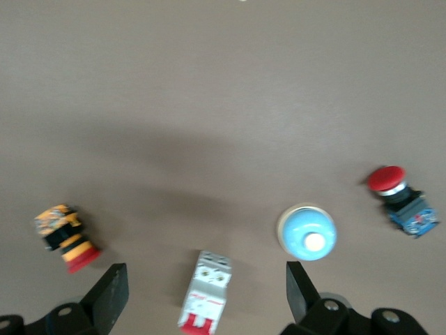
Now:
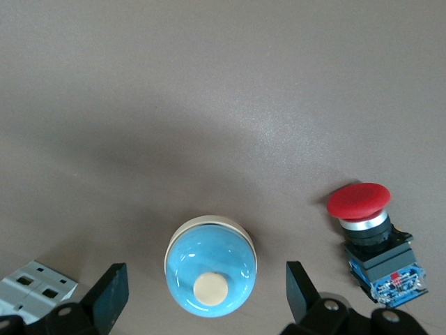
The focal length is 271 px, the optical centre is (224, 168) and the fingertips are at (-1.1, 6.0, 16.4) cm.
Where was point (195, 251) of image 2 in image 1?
[297, 225]
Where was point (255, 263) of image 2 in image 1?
[333, 223]
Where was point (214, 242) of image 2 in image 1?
[307, 218]
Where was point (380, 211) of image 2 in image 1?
[400, 182]
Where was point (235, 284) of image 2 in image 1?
[326, 236]
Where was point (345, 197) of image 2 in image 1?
[378, 177]
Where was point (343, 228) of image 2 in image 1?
[380, 196]
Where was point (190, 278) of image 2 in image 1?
[300, 239]
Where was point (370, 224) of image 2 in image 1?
[396, 190]
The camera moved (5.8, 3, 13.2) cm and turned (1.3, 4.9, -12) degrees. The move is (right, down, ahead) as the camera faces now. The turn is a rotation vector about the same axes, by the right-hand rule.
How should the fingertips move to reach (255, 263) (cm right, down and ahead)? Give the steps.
Match in image 1: (333, 223)
Lens distortion: small
Corrected for the turn = (333, 223) rotated by (-1.3, -4.9, 12) degrees = (294, 246)
Parallax in x = 294 - 255 = 39 px
Pixels from centre = 294 - 224 = 70 px
Depth = (focal length × move right - pixels from centre × move ahead) / parallax = (271 × 5.8 - 70 × 13.2) / 39 = (1571.8 - 924) / 39 = 647.8 / 39 = 16.6 cm
Right of the camera = (x - centre x) × depth / focal length = (255 - 224) × 16.6 / 271 = 1.9 cm
Down from the camera = (y - centre y) × depth / focal length = (263 - 168) × 16.6 / 271 = 5.8 cm
From the fingertips = (right, down, depth) - fingertips = (1.9, 5.8, 16.6) - (-1.1, 6.0, 16.4) = (3.0, -0.2, 0.2) cm
Between the fingers? maybe
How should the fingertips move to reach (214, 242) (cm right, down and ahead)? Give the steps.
Match in image 1: (307, 218)
Lens distortion: small
Corrected for the turn = (307, 218) rotated by (-1.3, -4.9, 12) degrees = (270, 237)
Parallax in x = 270 - 214 = 56 px
Pixels from centre = 270 - 224 = 46 px
Depth = (focal length × move right - pixels from centre × move ahead) / parallax = (271 × 5.8 - 46 × 13.2) / 56 = (1571.8 - 607.2) / 56 = 964.6 / 56 = 17.2 cm
Right of the camera = (x - centre x) × depth / focal length = (214 - 224) × 17.2 / 271 = -0.6 cm
Down from the camera = (y - centre y) × depth / focal length = (242 - 168) × 17.2 / 271 = 4.7 cm
From the fingertips = (right, down, depth) - fingertips = (-0.6, 4.7, 17.2) - (-1.1, 6.0, 16.4) = (0.5, -1.3, 0.8) cm
Between the fingers? maybe
